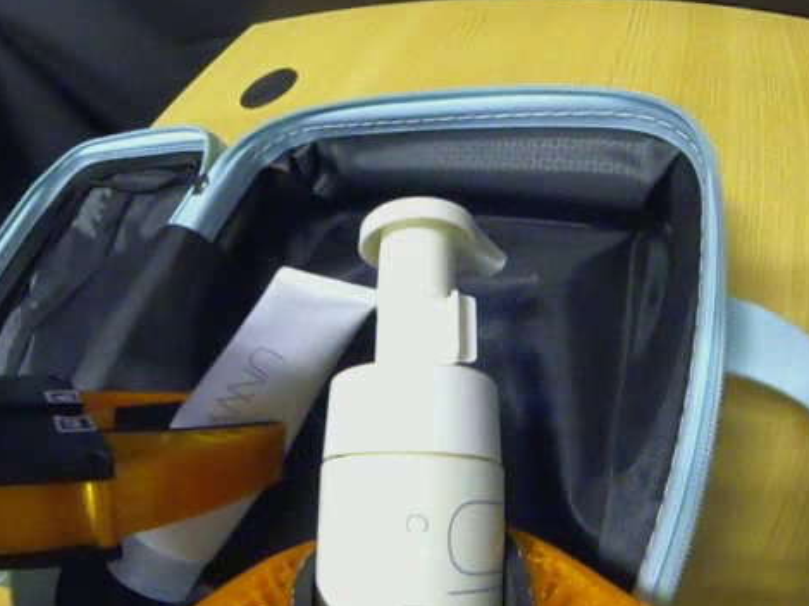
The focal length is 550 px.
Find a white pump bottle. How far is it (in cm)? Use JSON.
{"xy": [410, 505], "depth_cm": 11.4}
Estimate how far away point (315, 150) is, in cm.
30.0
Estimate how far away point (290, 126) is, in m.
0.30
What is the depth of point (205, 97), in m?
0.58
